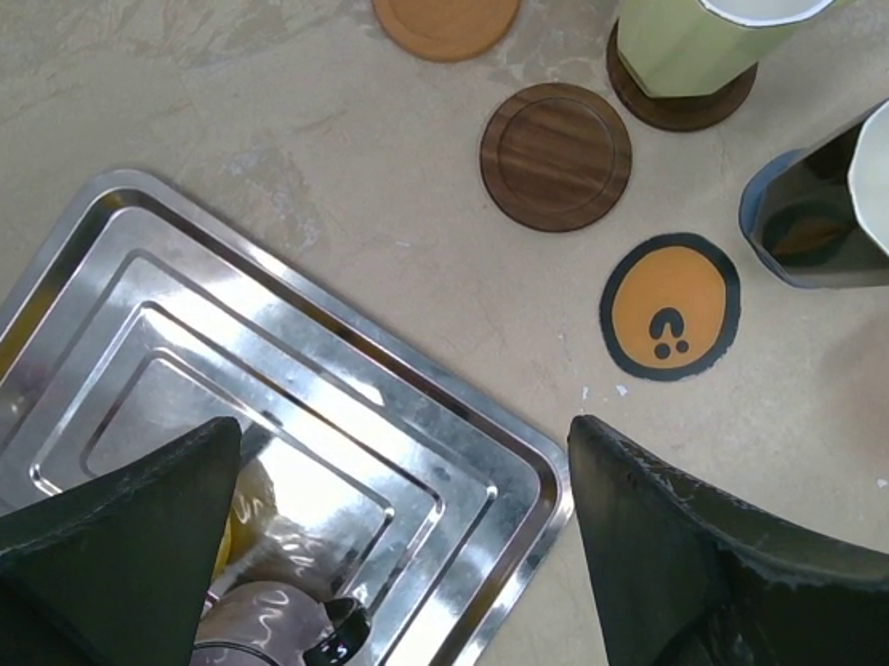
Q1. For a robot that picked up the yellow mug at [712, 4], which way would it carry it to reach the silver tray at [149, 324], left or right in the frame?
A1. Left

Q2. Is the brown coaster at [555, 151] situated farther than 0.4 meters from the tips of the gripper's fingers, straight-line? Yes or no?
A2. No

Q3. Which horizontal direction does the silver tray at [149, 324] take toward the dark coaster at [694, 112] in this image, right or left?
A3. Right

